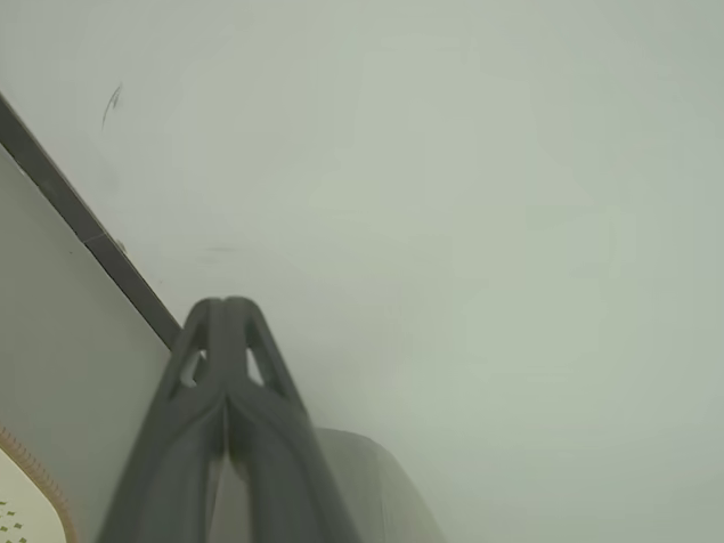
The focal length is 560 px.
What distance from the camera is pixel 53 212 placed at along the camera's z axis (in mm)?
707

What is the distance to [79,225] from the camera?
74.0 cm

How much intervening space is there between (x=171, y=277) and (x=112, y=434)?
22.7cm

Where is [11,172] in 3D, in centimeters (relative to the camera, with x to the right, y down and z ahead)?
(-46.3, -13.0, 66.0)

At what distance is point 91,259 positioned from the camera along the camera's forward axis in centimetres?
77.3

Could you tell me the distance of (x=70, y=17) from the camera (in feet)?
1.897

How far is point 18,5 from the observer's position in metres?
0.564

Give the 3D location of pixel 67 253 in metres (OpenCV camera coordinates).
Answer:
(-0.416, -0.022, 0.730)

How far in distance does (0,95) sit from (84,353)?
36.3 cm

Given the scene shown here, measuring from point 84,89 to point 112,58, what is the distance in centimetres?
6.2

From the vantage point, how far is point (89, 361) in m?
0.719

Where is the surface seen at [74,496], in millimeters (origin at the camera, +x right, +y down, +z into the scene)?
(-335, 270, 615)

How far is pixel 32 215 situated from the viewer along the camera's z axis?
2.230 feet

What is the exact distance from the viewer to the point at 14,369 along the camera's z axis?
0.586 metres

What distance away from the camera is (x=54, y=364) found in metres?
0.651
